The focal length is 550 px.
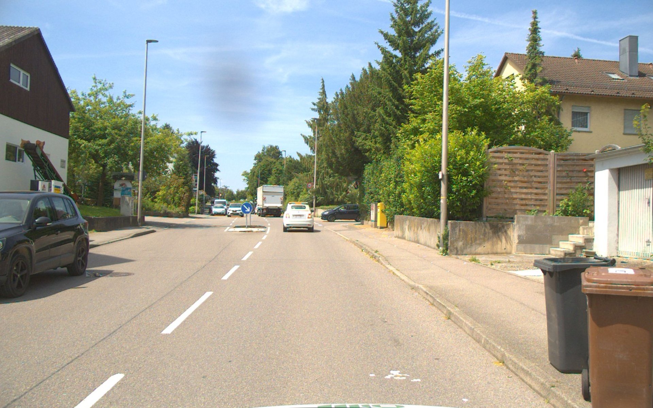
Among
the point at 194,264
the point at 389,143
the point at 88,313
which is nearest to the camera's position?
the point at 88,313

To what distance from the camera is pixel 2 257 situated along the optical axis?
26.5 ft

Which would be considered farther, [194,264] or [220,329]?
[194,264]

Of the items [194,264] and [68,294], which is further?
[194,264]

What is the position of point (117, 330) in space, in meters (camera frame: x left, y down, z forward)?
(2.53, 1.47, 6.48)

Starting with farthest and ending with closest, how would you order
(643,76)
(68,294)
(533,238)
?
(643,76)
(533,238)
(68,294)

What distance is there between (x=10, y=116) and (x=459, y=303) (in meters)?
22.7

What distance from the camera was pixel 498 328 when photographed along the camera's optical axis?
6.18 meters

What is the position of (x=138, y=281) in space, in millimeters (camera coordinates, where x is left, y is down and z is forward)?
(3667, 1457, 10410)

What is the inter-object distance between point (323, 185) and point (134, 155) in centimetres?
2934

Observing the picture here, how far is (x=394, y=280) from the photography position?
10.7 m

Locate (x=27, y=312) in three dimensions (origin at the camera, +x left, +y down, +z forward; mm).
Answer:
(4209, 1473, 7593)

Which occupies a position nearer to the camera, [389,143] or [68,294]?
[68,294]

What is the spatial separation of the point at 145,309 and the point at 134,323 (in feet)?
2.67

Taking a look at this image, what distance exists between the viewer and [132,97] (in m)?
32.8

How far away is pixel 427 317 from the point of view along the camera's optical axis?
24.4 ft

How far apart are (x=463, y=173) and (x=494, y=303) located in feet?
26.0

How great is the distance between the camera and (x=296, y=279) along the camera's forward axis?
35.3 feet

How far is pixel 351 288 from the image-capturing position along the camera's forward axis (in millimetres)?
9751

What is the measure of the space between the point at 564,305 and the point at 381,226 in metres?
24.4

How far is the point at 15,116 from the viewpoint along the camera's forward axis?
77.7 ft

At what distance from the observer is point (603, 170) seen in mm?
13944

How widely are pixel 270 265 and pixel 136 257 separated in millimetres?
4265
